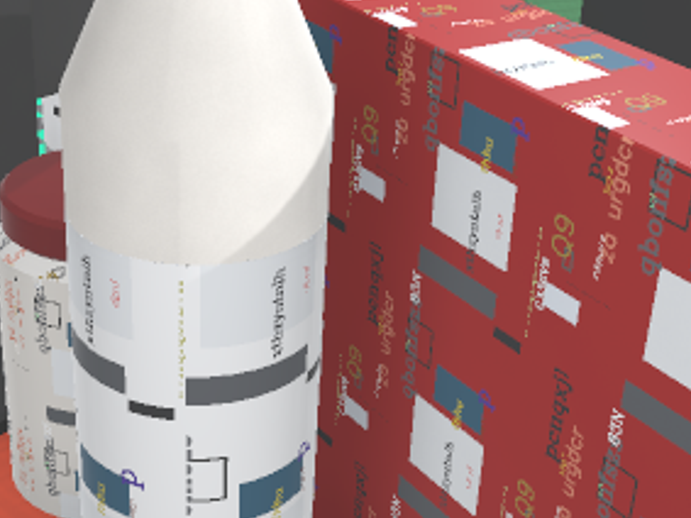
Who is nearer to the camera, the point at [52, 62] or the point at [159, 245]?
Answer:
The point at [159, 245]
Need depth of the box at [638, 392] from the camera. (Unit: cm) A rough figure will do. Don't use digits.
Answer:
Thirty-three centimetres
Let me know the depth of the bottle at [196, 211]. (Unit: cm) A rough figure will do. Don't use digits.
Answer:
Thirty-four centimetres
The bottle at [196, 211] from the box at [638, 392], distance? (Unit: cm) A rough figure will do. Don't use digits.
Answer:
Twelve centimetres
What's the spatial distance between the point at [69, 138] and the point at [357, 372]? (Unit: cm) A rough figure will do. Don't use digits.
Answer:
Fourteen centimetres
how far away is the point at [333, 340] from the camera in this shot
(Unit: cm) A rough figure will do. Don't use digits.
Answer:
Forty-five centimetres
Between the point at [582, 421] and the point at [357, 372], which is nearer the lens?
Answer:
The point at [582, 421]
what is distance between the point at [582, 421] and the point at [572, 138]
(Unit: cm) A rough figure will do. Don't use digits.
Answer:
Eight centimetres
